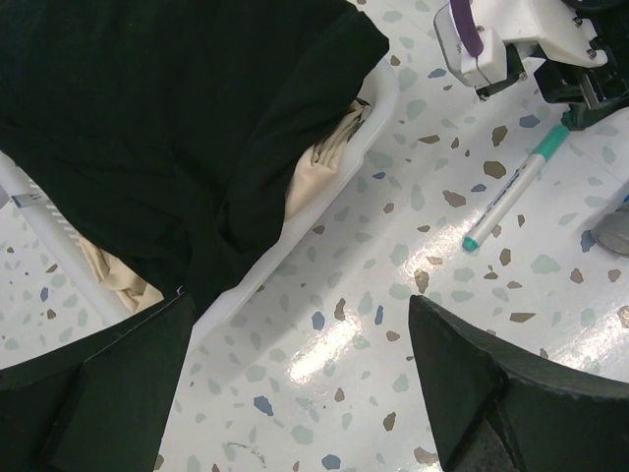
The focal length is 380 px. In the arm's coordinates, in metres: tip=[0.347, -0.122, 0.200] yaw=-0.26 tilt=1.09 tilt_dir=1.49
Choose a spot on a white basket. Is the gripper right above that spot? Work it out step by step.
White basket: at (44, 218)
Where the gripper would land: (379, 315)
Offset right in the image: about -0.250 m
Offset up in the image: about 0.074 m
Image right, in the arm's axes = (cos(yaw), sin(yaw)) = (cos(-0.26), sin(-0.26)) = (0.966, -0.257)
Image up, in the arm's axes = (-sin(yaw), cos(yaw)) = (0.257, 0.966)
Move = offset right * image right + offset up * image up = -0.250 * (0.966, -0.257) + 0.074 * (0.257, 0.966) = (-0.222, 0.136) m
Target = tip + move = (0.347, -0.122) + (-0.222, 0.136) = (0.125, 0.014) m
Distance to move = sqrt((-0.222)^2 + 0.136^2) = 0.260 m
Lined up (within 0.02 m)? 0.260 >= 0.02, so no
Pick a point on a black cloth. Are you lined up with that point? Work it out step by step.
Black cloth: at (162, 118)
Where the gripper would land: (379, 315)
Offset right in the image: about -0.120 m
Offset up in the image: about 0.127 m
Image right, in the arm's axes = (cos(yaw), sin(yaw)) = (cos(-0.26), sin(-0.26)) = (0.966, -0.257)
Image up, in the arm's axes = (-sin(yaw), cos(yaw)) = (0.257, 0.966)
Move = offset right * image right + offset up * image up = -0.120 * (0.966, -0.257) + 0.127 * (0.257, 0.966) = (-0.083, 0.154) m
Target = tip + move = (0.347, -0.122) + (-0.083, 0.154) = (0.264, 0.032) m
Distance to move = sqrt((-0.083)^2 + 0.154^2) = 0.175 m
Lined up (within 0.02 m)? 0.175 >= 0.02, so no
